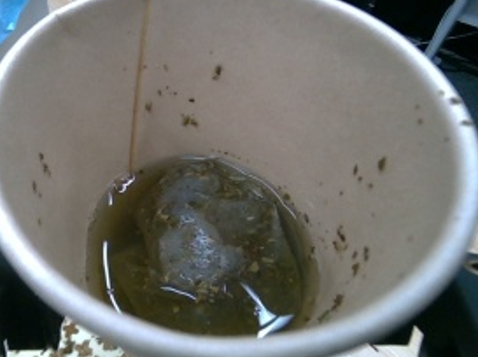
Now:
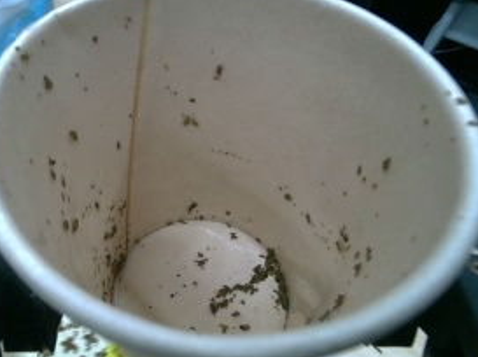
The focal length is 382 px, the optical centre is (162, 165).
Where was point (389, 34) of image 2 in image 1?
moved
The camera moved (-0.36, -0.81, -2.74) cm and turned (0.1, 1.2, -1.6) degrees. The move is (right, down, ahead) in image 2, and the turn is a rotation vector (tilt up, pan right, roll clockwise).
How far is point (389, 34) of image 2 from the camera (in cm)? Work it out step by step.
Match in image 1: it moved, so can't triangulate
Depth ≈ 7.6 cm
